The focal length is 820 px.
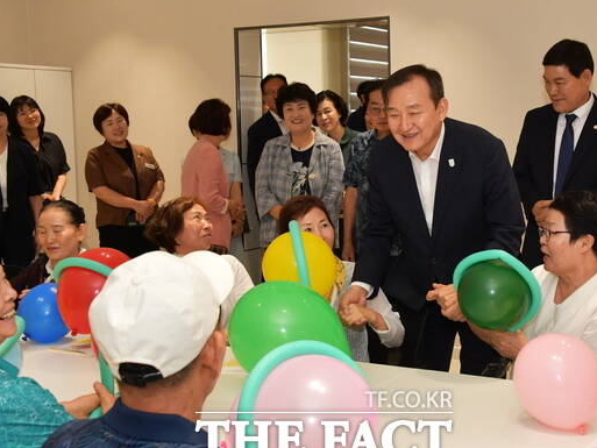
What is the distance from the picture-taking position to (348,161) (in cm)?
465

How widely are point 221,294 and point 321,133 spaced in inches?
99.3

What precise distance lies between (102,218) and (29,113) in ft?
2.80

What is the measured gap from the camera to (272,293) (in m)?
2.15

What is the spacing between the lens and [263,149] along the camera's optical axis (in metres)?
5.04

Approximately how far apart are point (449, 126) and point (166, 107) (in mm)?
3957

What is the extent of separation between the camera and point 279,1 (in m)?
5.79

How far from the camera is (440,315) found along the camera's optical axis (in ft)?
10.0

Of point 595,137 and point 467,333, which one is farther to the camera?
point 595,137

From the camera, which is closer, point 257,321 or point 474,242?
point 257,321

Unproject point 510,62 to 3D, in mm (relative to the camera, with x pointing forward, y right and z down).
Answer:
(4967, 1294, -988)

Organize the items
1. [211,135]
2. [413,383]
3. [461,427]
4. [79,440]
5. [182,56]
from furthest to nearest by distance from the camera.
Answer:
1. [182,56]
2. [211,135]
3. [413,383]
4. [461,427]
5. [79,440]

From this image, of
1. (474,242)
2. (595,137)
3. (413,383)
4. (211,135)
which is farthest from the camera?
(211,135)

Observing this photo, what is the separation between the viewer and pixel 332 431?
1313 mm

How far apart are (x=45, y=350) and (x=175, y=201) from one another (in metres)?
0.85

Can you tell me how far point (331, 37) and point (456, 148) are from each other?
10.6 ft

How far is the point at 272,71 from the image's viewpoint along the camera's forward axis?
6.27 metres

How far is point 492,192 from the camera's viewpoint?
290cm

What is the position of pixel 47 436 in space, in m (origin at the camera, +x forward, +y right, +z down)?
(1.59, -0.48, 0.41)

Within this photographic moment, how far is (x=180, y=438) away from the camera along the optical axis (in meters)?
1.18

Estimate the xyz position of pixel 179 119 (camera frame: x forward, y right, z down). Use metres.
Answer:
(6.50, -0.94, -0.83)

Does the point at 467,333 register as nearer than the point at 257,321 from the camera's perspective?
No

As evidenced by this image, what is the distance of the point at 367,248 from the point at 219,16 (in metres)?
3.55
